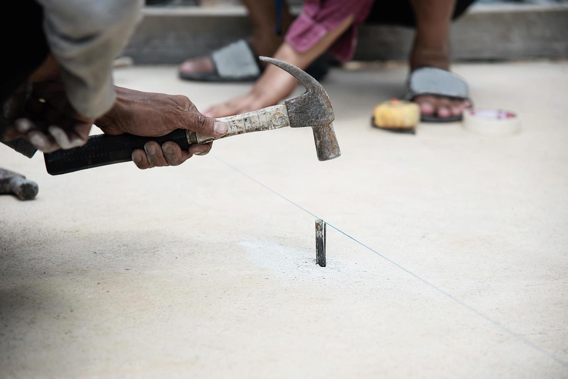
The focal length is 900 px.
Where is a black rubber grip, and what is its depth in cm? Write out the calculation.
Pixel: (105, 151)
Opposite edges: (46, 164), (185, 134)
Size in the image = √((185 − 46)² + (164 − 134)²) = 142 px
True size ≈ 16.2 cm
Distance from the camera = focal length × true size / size in the image = 900 × 16.2 / 142 = 102.7 cm
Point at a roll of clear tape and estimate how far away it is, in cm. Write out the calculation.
Pixel: (492, 121)
Opposite edges: (463, 119), (520, 124)
Size in the image = √((520 − 463)² + (124 − 119)²) = 57 px
True size ≈ 9.4 cm
Distance from the camera = focal length × true size / size in the image = 900 × 9.4 / 57 = 148.4 cm
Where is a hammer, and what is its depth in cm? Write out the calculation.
Pixel: (237, 125)
Opposite edges: (47, 161), (331, 106)
Size in the image = √((331 − 47)² + (161 − 106)²) = 289 px
True size ≈ 33.2 cm
Distance from the camera = focal length × true size / size in the image = 900 × 33.2 / 289 = 103.4 cm
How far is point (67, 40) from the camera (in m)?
0.87
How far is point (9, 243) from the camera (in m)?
1.08
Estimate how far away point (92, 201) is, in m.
1.18
